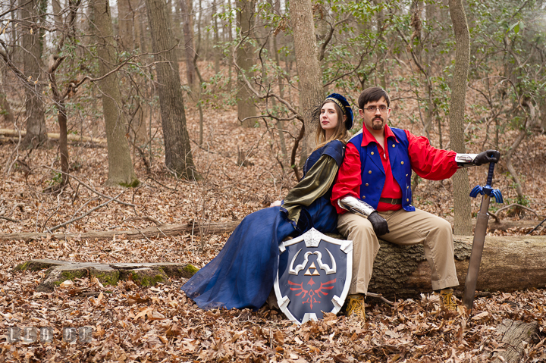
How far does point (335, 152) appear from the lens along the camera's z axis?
388 centimetres

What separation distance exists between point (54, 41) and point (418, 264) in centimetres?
871

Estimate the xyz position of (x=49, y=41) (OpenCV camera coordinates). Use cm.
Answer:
(-536, -337, 1011)

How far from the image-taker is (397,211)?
12.8 ft

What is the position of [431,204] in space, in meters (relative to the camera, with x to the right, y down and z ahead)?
(3.23, 0.48, 8.60)

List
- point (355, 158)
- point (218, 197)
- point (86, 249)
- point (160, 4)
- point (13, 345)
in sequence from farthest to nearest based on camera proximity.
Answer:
1. point (160, 4)
2. point (218, 197)
3. point (86, 249)
4. point (355, 158)
5. point (13, 345)

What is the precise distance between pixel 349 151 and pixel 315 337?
1679 millimetres

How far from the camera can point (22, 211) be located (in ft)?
23.2

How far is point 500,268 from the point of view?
411 centimetres

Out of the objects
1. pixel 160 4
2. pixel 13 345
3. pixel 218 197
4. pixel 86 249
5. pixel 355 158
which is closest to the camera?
pixel 13 345

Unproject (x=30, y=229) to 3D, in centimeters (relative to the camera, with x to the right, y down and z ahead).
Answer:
(-362, 71, 629)

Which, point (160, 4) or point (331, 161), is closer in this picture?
point (331, 161)

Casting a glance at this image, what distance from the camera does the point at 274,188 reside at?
29.5 ft

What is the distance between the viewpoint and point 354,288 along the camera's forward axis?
3439mm

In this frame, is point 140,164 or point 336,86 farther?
point 140,164

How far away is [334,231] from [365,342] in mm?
1169

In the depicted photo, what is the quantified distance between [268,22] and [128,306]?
7.79 meters

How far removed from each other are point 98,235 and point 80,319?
9.63 ft

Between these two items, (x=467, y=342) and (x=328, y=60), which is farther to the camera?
(x=328, y=60)

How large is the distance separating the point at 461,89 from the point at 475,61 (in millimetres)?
5295

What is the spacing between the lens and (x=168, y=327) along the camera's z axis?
3.16m

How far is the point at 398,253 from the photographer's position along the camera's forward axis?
12.8 ft

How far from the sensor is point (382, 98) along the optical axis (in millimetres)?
3846
